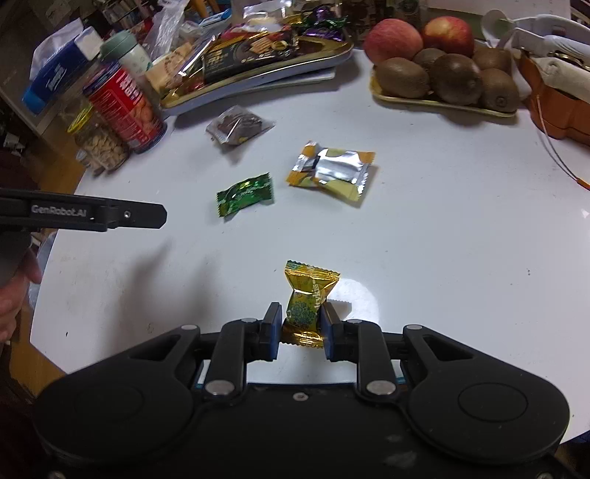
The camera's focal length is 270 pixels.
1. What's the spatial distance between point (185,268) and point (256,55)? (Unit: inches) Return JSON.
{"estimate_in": 11.0}
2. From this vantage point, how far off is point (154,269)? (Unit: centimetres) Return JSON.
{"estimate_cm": 27.1}
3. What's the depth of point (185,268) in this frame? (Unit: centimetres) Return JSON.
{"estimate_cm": 26.0}
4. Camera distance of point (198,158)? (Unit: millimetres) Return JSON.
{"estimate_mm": 334}
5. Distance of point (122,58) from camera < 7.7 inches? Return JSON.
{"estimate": false}
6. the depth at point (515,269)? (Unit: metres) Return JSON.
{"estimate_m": 0.176}
